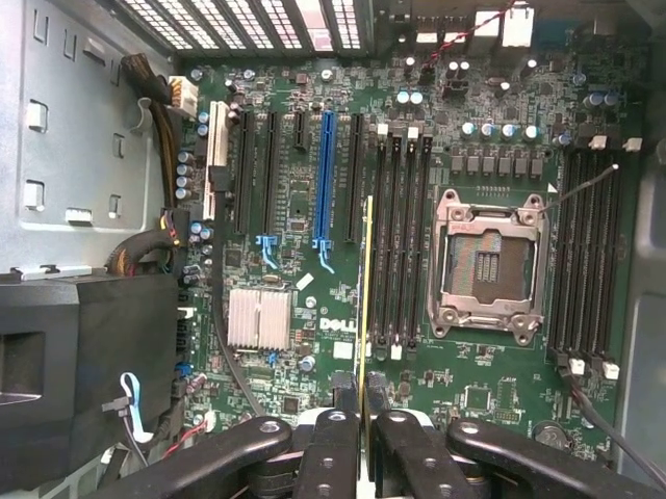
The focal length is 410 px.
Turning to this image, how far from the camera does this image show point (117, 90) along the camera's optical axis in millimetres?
252

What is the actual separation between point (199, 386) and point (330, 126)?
21.7cm

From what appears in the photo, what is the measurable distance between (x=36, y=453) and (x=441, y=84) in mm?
319

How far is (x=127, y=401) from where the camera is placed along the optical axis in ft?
0.701

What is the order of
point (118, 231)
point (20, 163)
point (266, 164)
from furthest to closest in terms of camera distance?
1. point (266, 164)
2. point (118, 231)
3. point (20, 163)

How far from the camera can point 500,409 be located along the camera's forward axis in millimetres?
283

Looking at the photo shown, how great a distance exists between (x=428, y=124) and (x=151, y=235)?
0.199m

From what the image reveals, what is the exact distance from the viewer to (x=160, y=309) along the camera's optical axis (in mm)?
271

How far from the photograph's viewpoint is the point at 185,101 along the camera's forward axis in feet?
0.966

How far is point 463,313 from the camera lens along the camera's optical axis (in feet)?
0.923

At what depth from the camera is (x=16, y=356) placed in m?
0.187

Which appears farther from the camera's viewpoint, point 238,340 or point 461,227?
point 238,340

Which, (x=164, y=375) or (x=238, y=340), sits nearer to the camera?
(x=164, y=375)

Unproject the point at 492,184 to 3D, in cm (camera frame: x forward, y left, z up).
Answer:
(28.0, -11.0, 4.8)

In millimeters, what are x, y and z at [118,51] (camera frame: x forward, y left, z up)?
(249, 131, 125)

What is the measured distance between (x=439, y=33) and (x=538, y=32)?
0.212 ft

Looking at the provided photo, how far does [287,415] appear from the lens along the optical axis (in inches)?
12.05

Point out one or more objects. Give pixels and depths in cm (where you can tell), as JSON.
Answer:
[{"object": "black shroud", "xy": [82, 364], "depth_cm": 20.4}, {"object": "ram", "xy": [367, 301]}, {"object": "bare CPU socket", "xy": [490, 261], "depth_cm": 28.0}]
